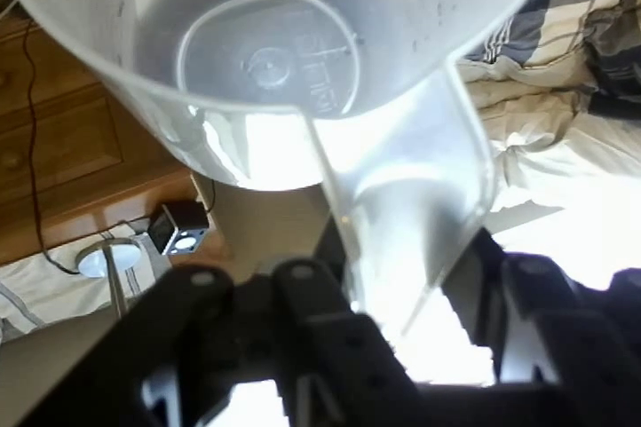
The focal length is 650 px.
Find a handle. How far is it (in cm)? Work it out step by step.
Position in the image: (403, 153)
Edge pixels: (336, 221), (492, 183)
Span in pixels = √((492 − 336)² + (221 − 183)²) = 161 px
Actual span ≈ 3.4 cm
Depth = focal length × actual span / span in pixels = 650 × 3.4 / 161 = 13.7 cm
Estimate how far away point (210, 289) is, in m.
0.116
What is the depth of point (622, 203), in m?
1.552
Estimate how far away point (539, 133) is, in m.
1.423
